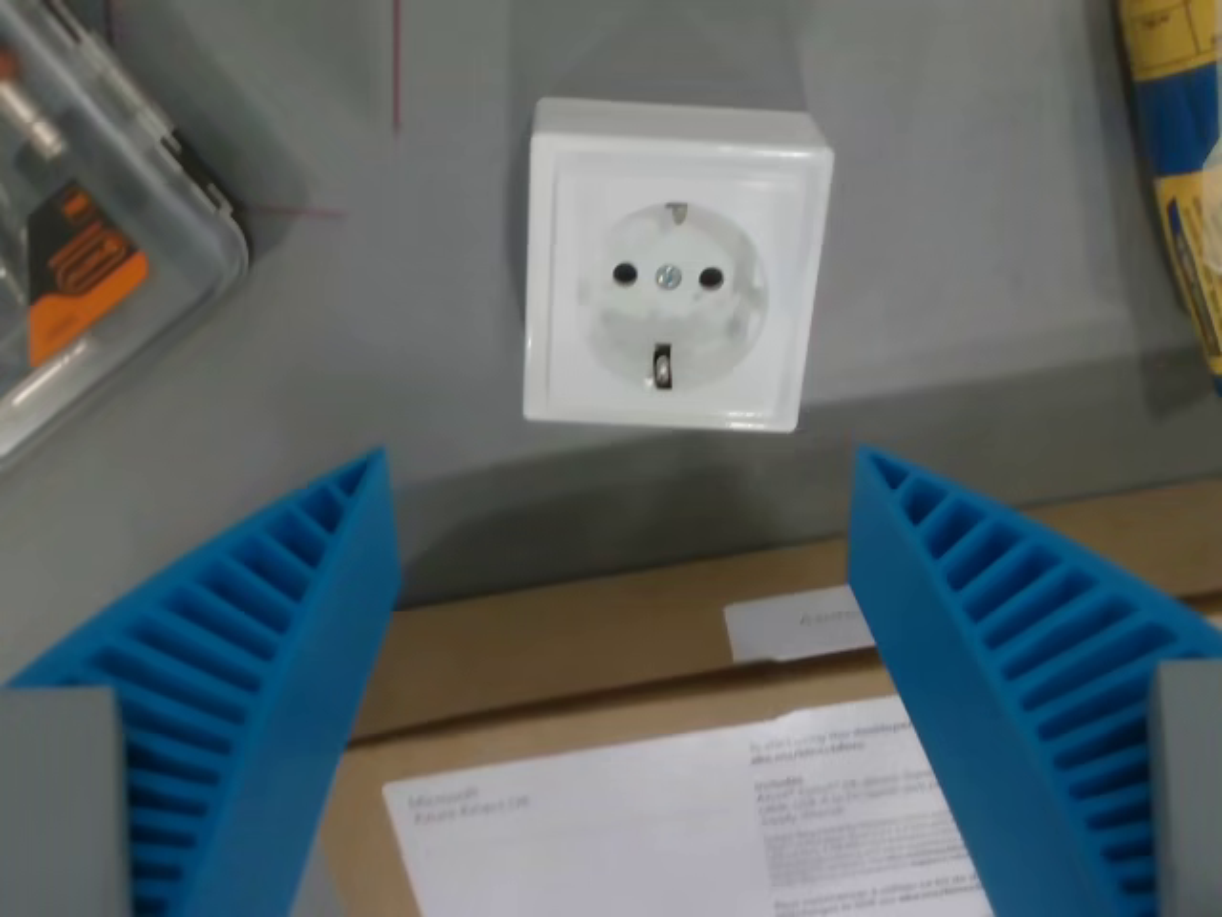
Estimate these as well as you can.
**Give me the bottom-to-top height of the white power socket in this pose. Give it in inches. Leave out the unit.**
2.0

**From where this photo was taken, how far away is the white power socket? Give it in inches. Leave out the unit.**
9.9

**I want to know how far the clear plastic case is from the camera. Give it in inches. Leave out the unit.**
10.1

